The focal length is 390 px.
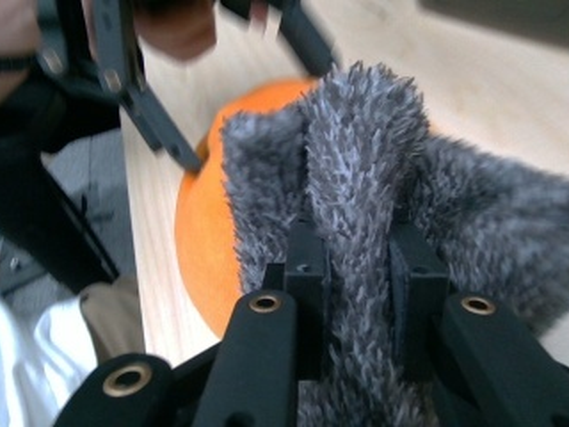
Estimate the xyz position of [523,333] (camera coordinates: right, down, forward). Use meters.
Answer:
(0.038, 0.019, 0.058)

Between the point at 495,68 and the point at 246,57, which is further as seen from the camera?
the point at 246,57

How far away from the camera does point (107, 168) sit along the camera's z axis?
1.525 meters

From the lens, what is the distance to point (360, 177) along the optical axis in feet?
0.264

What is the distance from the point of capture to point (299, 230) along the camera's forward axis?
8.7 cm

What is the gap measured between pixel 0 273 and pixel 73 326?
121.4 cm

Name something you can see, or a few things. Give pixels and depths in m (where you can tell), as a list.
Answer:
- grey cloth (361, 152): 0.081 m
- orange toy (200, 230)

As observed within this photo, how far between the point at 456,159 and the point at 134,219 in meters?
0.245

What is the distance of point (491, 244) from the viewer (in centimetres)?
8.3

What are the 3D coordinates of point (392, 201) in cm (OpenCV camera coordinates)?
(2.4, -0.3, 8.3)

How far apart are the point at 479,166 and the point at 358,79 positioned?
0.114 ft

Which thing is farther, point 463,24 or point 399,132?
point 463,24

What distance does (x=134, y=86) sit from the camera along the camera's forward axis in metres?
0.148

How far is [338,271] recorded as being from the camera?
79 mm

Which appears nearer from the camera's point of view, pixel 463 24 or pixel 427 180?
pixel 427 180

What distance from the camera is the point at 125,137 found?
0.356 m

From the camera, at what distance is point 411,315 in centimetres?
7.1

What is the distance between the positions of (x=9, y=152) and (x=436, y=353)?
36.8 centimetres
